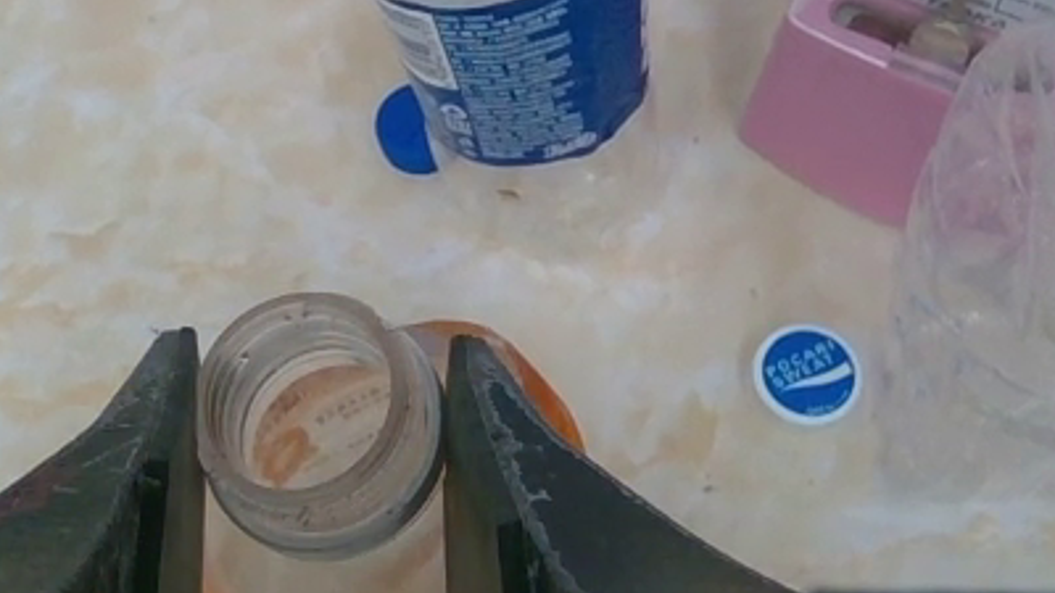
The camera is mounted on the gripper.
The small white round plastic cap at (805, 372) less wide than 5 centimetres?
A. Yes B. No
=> A
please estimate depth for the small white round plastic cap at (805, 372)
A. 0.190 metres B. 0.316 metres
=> B
